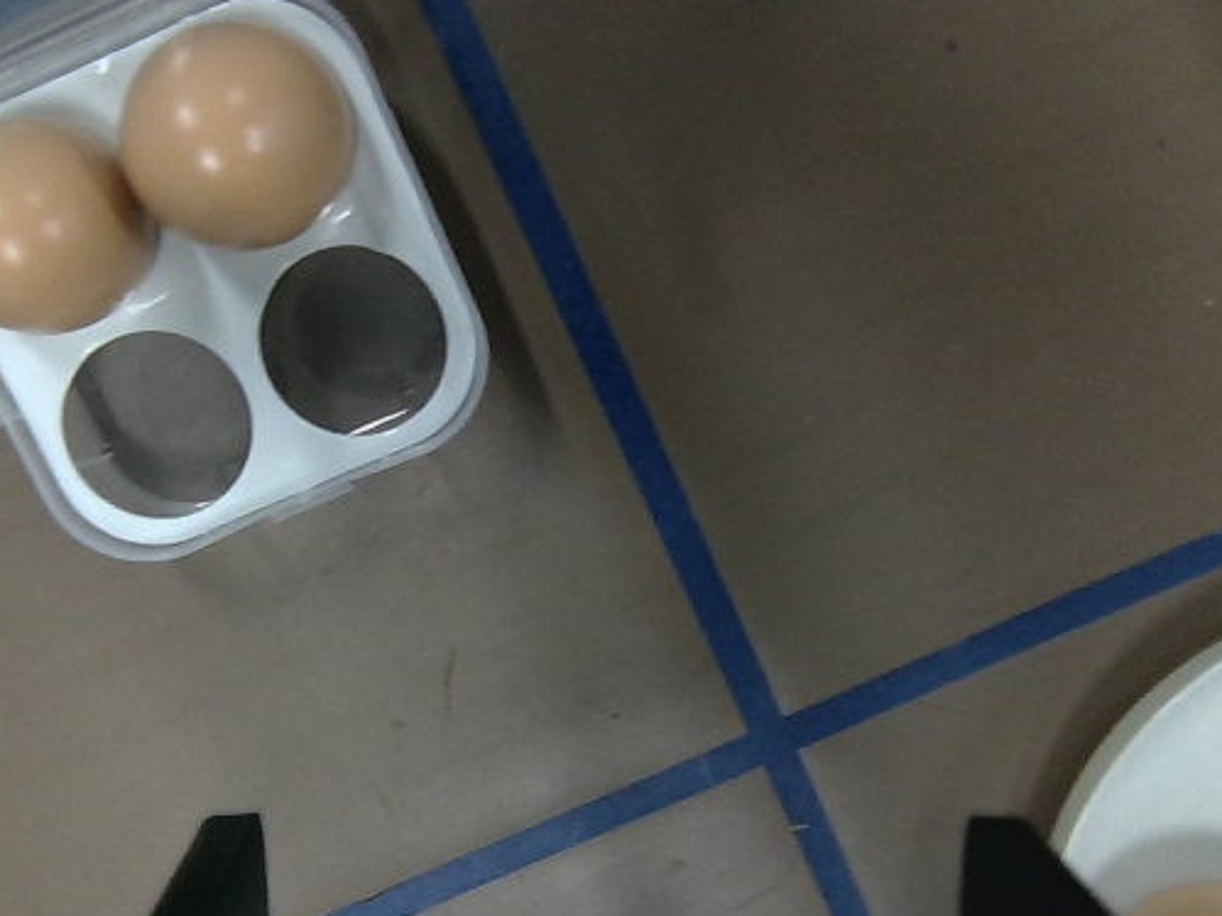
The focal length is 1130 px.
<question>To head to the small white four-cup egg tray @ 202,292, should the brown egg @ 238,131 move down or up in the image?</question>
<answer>down</answer>
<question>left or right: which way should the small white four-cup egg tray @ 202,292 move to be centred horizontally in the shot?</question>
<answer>right</answer>
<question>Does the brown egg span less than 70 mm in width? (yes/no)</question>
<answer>yes</answer>
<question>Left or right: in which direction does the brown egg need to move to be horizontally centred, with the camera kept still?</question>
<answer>right</answer>
